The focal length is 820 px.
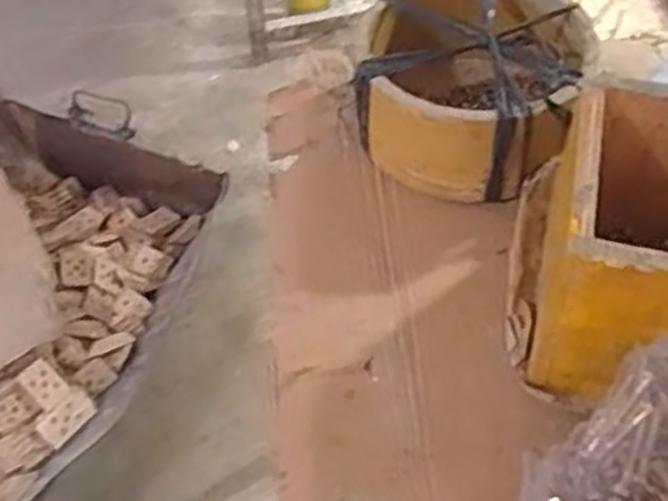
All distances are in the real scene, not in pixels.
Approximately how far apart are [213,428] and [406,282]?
88.5cm

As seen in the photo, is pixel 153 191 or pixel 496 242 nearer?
pixel 496 242

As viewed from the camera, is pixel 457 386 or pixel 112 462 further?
pixel 112 462

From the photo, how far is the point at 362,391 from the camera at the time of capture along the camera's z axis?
658 millimetres

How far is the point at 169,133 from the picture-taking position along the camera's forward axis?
2.037 meters

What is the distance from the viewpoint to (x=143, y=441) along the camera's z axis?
1.505 m

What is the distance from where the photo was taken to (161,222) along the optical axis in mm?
1669

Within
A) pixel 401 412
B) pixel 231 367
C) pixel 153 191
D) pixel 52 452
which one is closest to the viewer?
pixel 401 412

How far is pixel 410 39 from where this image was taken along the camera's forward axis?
827 mm

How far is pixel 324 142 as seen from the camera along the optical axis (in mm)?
821

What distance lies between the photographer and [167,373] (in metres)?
1.576

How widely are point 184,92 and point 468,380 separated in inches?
63.79

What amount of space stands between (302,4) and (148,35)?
1.413ft

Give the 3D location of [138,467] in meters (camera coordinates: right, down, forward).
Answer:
(-0.343, 0.378, 1.479)

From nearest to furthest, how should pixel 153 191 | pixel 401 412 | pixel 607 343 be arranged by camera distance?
pixel 607 343
pixel 401 412
pixel 153 191

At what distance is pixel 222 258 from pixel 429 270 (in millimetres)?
1073

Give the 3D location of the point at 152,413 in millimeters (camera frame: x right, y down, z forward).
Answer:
(-333, 296, 1542)

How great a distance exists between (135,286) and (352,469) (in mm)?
1067

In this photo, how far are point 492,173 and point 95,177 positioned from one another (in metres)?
1.211

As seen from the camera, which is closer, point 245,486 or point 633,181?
point 633,181

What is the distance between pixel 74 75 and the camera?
217.1 centimetres

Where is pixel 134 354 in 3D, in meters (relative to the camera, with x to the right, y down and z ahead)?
(-0.352, 0.181, 1.472)

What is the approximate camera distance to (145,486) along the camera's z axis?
57.42 inches
